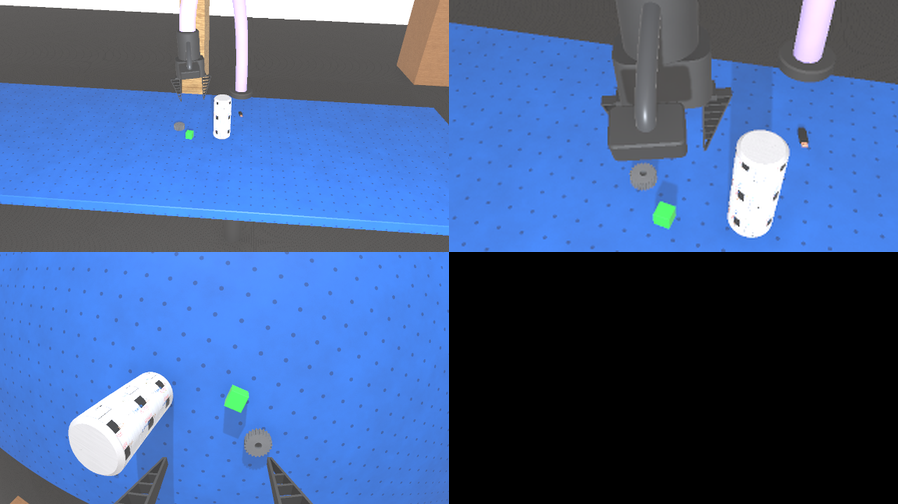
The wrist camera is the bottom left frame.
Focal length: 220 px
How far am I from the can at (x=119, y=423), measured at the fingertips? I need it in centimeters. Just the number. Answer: 7
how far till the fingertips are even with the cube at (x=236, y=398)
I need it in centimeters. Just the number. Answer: 11
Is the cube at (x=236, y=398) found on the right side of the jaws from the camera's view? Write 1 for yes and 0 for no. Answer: 1
